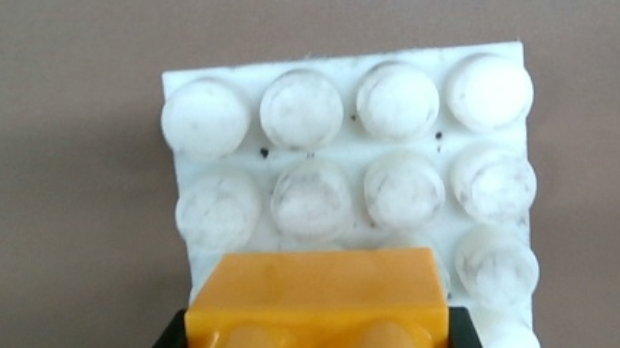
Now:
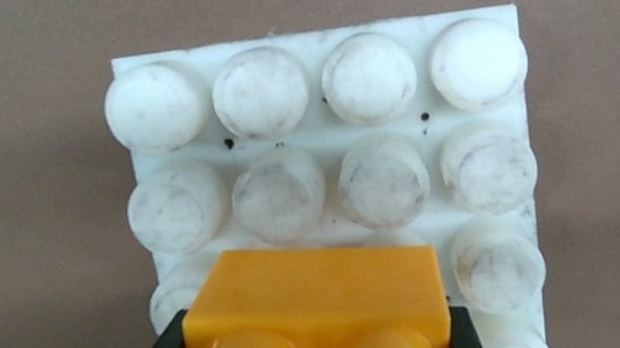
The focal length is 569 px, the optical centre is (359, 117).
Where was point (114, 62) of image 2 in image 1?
[165, 75]
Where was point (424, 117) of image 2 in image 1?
[438, 136]
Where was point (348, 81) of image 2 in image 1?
[381, 103]
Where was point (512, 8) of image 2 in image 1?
[519, 44]
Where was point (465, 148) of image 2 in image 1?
[477, 165]
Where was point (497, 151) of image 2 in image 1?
[505, 169]
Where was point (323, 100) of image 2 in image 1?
[353, 117]
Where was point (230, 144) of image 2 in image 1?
[265, 153]
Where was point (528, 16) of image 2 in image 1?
[532, 52]
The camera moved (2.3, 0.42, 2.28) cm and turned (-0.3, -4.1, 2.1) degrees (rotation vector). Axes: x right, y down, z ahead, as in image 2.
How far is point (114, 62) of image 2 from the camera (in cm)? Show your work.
In image 1: (165, 75)
Lens distortion: small
Without the rotation = (165, 75) rotated by (0.3, 4.1, -2.1) degrees = (208, 79)
Disparity in x = 208 - 114 = 94 px
Pixels from centre = 208 - 359 = -151 px
Depth = (focal length * move right - pixels from centre * move ahead) / disparity = (569 * 2.3 - (-151) * 2.28) / 94 = (1308.7 - (-344.28)) / 94 = 1652.98 / 94 = 17.6 cm
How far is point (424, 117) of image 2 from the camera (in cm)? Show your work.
In image 1: (438, 136)
Lens distortion: small
Without the rotation = (438, 136) rotated by (0.3, 4.1, -2.1) degrees = (481, 130)
Disparity in x = 481 - 424 = 57 px
Pixels from centre = 481 - 359 = 122 px
Depth = (focal length * move right - pixels from centre * move ahead) / disparity = (569 * 2.3 - 122 * 2.28) / 57 = (1308.7 - 278.16) / 57 = 1030.54 / 57 = 18.1 cm
